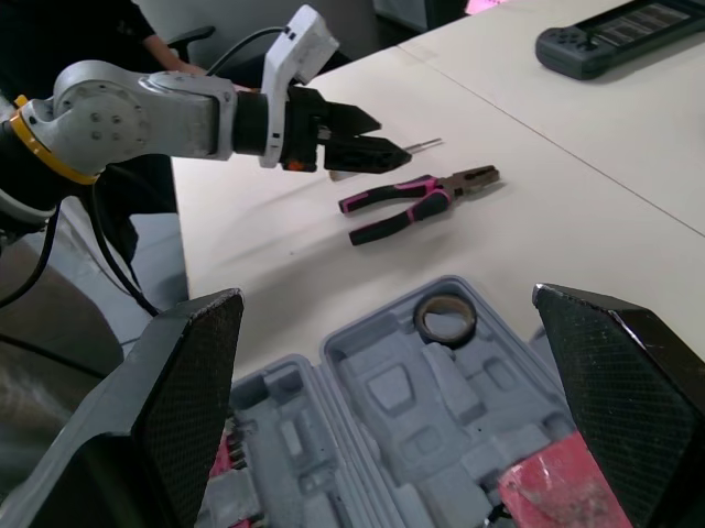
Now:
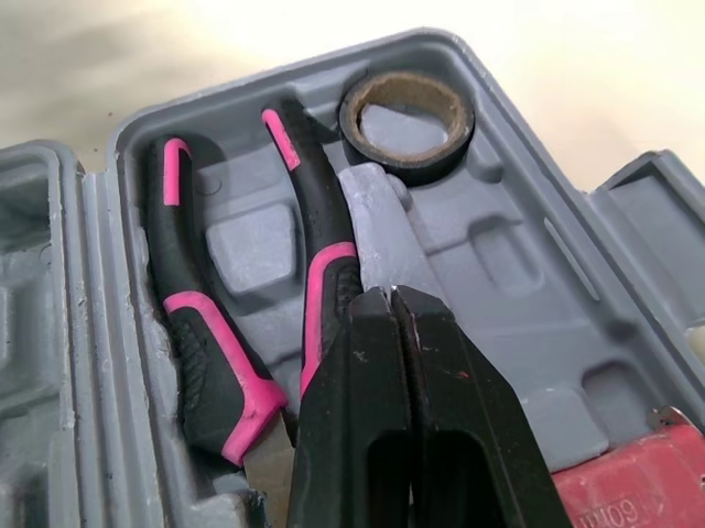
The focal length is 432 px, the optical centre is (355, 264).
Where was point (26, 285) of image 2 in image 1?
[296, 418]
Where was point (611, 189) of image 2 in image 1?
[535, 340]
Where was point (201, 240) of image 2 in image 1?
[366, 387]
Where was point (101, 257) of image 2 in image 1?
[332, 401]
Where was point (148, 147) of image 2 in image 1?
[334, 350]
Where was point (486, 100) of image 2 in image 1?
[479, 305]
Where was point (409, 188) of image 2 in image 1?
[453, 350]
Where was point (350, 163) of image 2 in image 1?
[425, 343]
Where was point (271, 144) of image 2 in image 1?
[386, 337]
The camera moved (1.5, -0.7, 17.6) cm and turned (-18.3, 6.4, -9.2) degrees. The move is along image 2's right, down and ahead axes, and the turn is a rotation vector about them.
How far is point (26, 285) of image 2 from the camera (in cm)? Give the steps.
Same point in image 1: (296, 418)
Lens distortion: small
With the camera's turn undone = (296, 418) rotated by (18.3, -6.4, 9.2) degrees = (238, 262)
Parallax in x = 238 - 26 = 212 px
Pixels from centre = 238 - 355 = -117 px
Depth = (focal length * move right - pixels from centre * move ahead) / parallax = (432 * 1.5 - (-117) * 17.6) / 212 = (648 - (-2059.2)) / 212 = 2707.2 / 212 = 12.8 cm
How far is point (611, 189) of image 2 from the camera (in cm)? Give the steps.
Same point in image 1: (535, 340)
Lens distortion: small
With the camera's turn undone = (535, 340) rotated by (18.3, -6.4, 9.2) degrees = (476, 224)
Parallax in x = 476 - 611 = -135 px
Pixels from centre = 476 - 355 = 121 px
Depth = (focal length * move right - pixels from centre * move ahead) / parallax = (432 * 1.5 - 121 * 17.6) / (-135) = (648 - 2129.6) / (-135) = -1481.6 / (-135) = 11.0 cm
